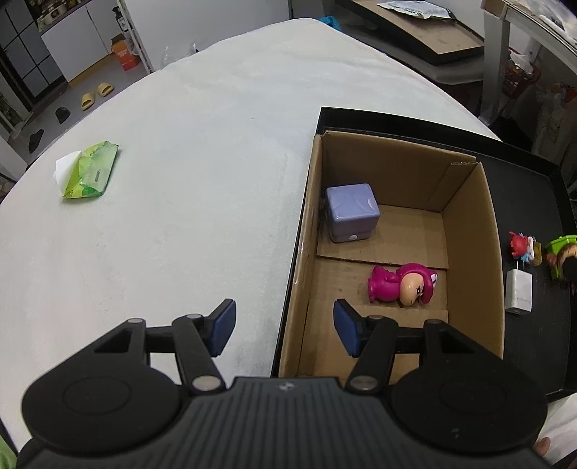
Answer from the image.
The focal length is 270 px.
Which half of the picture (left or right) would you mask so that the pink figurine disappears? Answer in JSON.
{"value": "right"}
After a top-bottom mirror of this image, would the pink figurine sit in the left or right half? Answer in JSON.
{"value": "right"}
